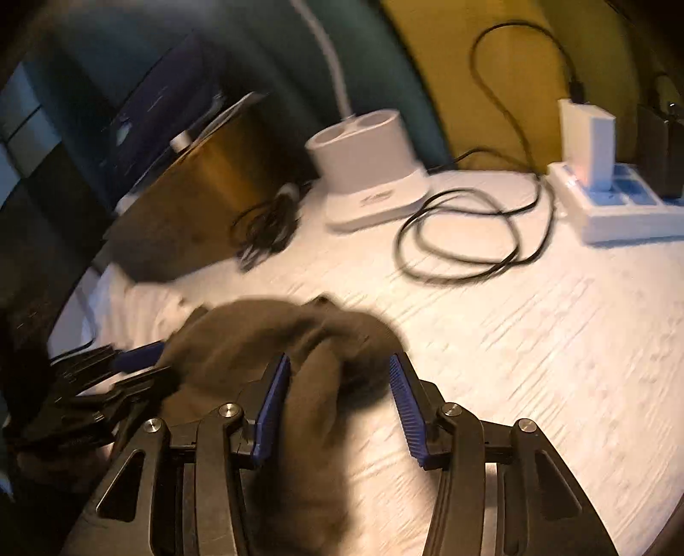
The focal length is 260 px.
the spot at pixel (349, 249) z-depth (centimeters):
21.3
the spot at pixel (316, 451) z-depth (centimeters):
9.8
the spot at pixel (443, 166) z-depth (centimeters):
23.4
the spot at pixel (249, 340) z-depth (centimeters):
13.5
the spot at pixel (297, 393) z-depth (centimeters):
10.4
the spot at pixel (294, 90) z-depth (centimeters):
21.0
